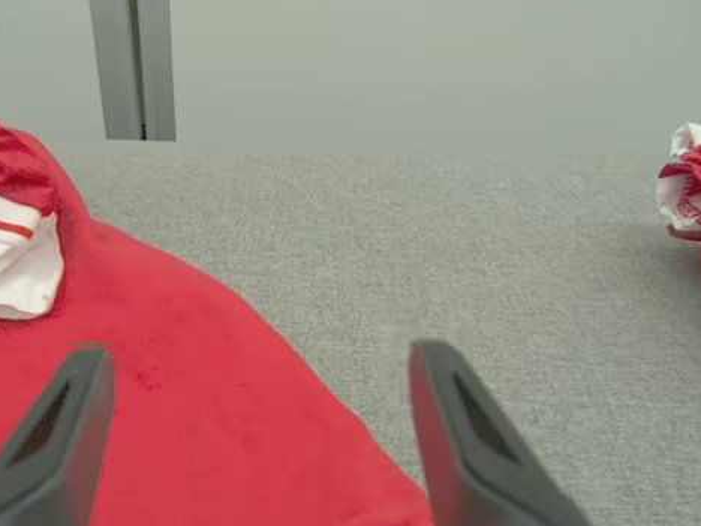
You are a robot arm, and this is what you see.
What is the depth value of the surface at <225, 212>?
about 366 mm
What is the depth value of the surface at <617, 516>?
about 233 mm
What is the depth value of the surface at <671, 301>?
about 336 mm
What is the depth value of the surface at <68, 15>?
about 703 mm
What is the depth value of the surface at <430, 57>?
about 753 mm
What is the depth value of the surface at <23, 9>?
about 695 mm
